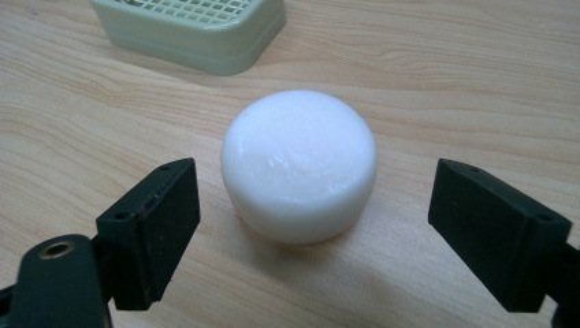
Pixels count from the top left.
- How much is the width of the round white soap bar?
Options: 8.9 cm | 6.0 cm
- 6.0 cm
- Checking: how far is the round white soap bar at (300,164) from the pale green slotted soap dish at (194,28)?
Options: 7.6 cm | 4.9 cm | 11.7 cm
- 11.7 cm
